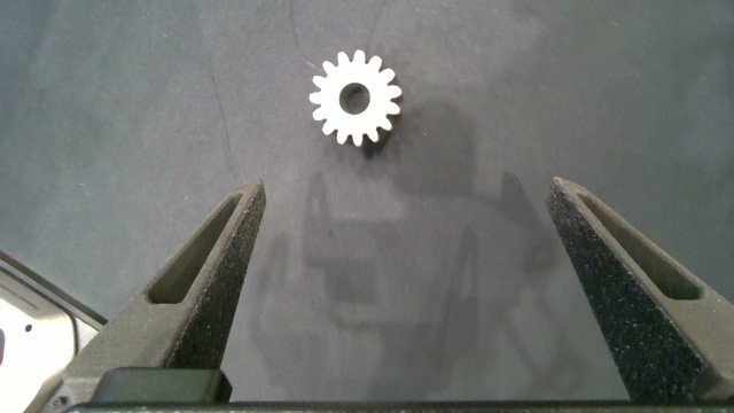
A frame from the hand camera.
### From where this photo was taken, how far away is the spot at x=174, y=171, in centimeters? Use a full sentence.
The spot at x=174, y=171 sits 21.7 centimeters from the camera.

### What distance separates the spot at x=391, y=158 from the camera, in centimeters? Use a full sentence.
From the viewpoint of this photo, the spot at x=391, y=158 is 19.9 centimeters away.

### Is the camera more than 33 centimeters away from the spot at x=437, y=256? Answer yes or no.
no

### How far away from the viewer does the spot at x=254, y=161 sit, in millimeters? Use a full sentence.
In camera coordinates, the spot at x=254, y=161 has a depth of 210 millimeters.

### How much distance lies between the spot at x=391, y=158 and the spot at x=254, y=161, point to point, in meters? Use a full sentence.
The estimated distance from the spot at x=254, y=161 to the spot at x=391, y=158 is 0.078 meters.

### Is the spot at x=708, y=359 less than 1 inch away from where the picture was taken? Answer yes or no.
no

